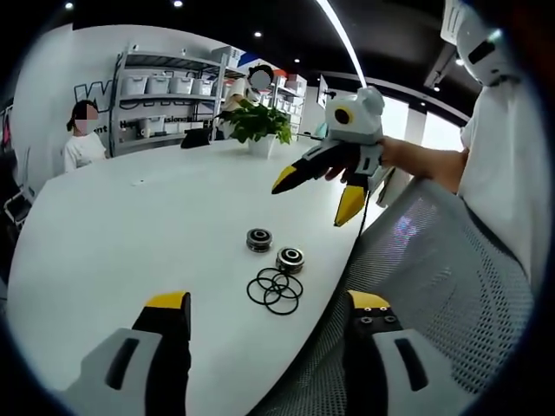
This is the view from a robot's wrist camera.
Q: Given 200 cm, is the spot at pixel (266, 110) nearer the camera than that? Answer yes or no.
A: yes
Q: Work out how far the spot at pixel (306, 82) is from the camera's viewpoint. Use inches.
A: The spot at pixel (306, 82) sits about 184.0 in away.
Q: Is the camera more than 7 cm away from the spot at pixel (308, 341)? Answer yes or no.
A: yes
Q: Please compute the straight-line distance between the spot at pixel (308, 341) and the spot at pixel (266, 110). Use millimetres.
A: Around 955 mm, point to point.
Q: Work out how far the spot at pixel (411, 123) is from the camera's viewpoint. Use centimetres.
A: 383.8 cm, roughly.
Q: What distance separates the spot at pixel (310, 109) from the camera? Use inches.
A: I'd estimate 203.4 in.
